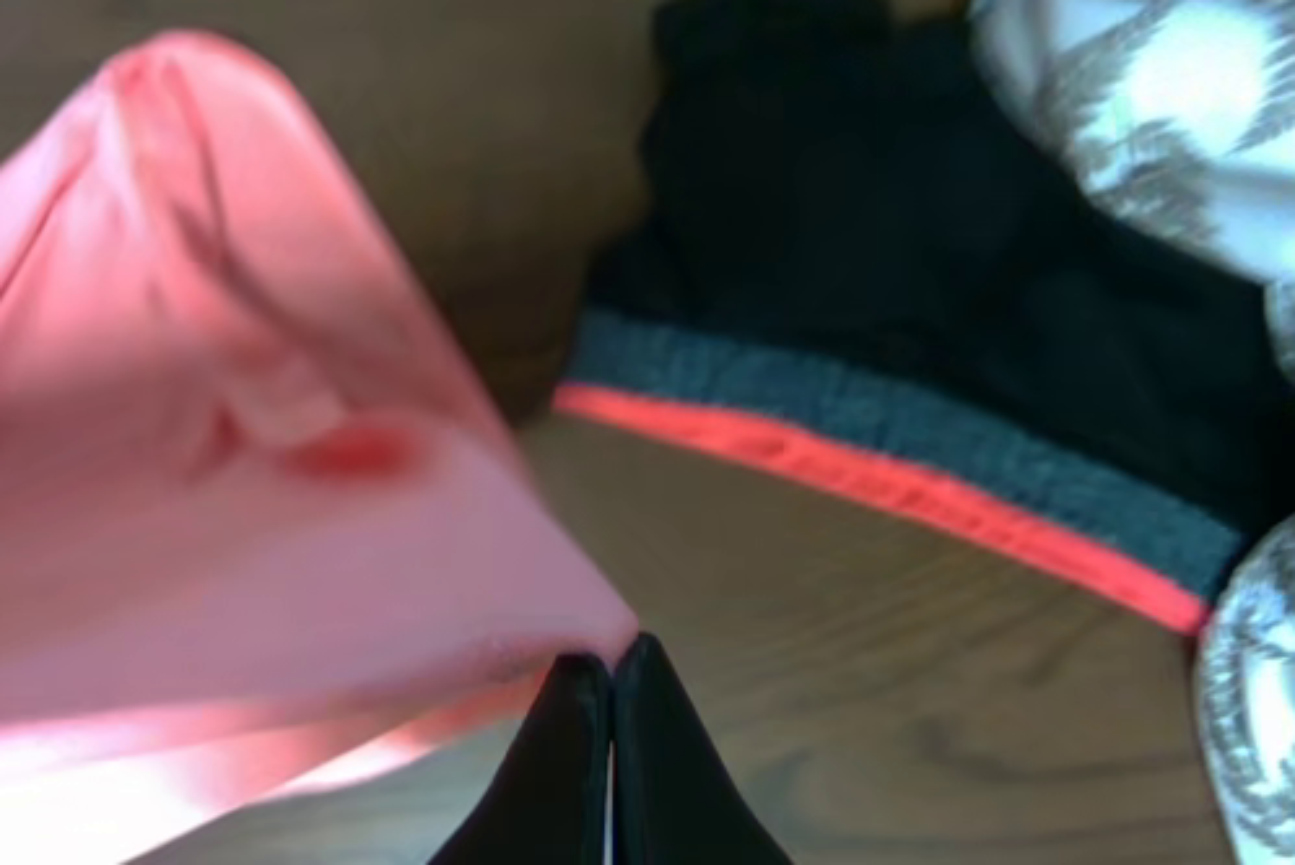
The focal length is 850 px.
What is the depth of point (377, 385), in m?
0.368
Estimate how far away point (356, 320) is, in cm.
37.8
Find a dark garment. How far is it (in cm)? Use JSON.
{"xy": [868, 232], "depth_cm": 36.6}
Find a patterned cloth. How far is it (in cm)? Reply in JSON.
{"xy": [1226, 84], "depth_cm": 28.3}
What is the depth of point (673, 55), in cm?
39.7
